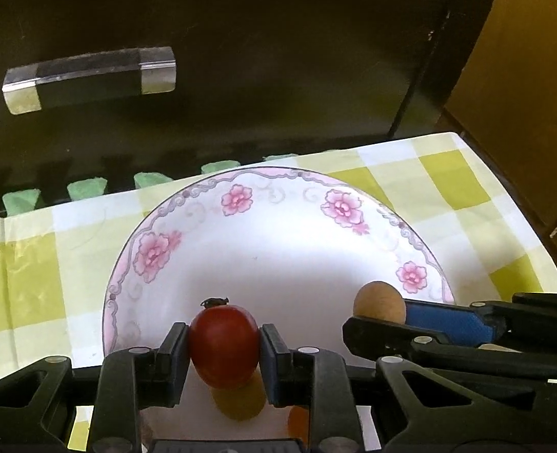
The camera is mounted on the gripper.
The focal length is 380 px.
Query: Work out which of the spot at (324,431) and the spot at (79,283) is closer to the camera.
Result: the spot at (324,431)
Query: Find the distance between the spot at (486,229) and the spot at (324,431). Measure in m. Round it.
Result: about 0.27 meters
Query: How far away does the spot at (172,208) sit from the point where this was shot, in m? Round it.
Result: about 0.19 meters
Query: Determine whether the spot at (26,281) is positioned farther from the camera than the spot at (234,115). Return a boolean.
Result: false
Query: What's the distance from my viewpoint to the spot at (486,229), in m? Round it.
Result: about 0.28 meters
